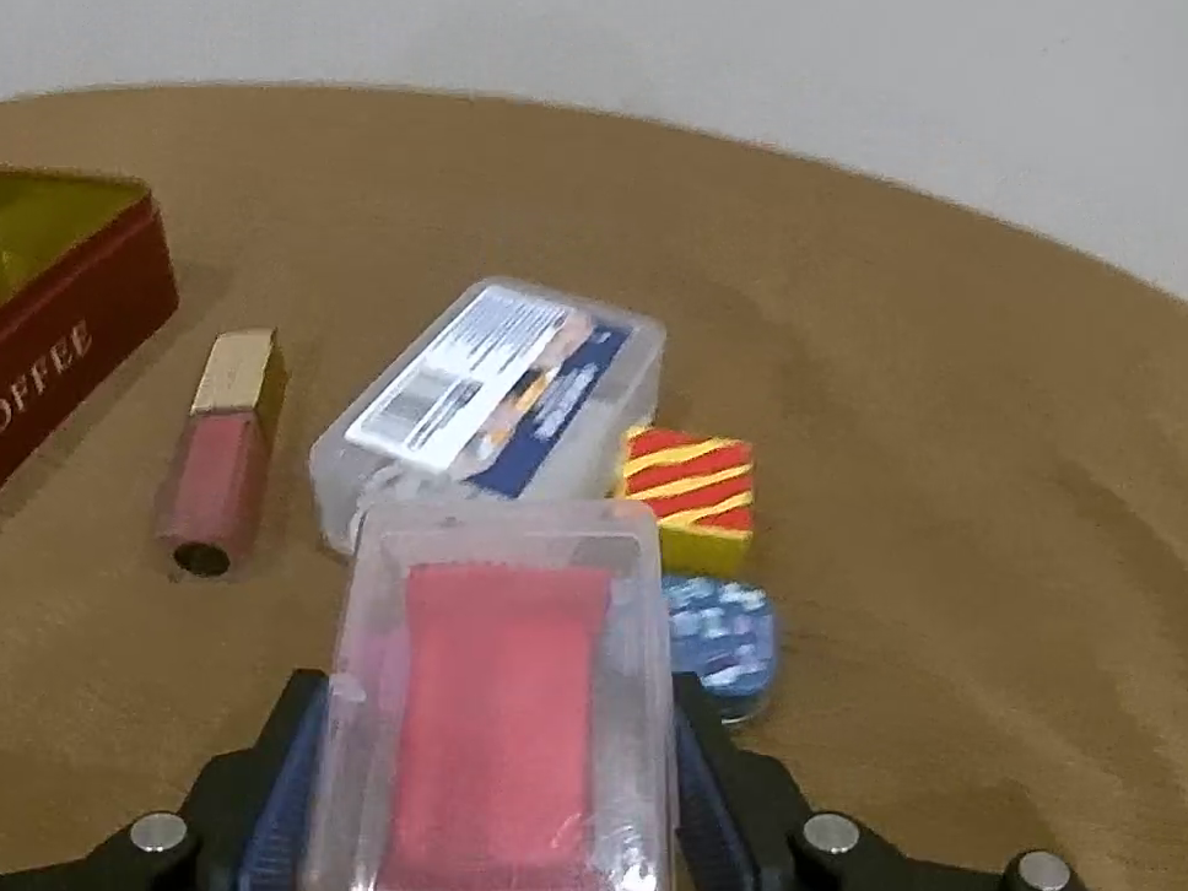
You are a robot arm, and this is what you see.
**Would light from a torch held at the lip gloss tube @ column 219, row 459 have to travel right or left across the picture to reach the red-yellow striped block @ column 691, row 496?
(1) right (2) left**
1

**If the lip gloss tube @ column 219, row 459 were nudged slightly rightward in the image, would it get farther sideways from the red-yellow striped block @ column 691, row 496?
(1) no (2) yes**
1

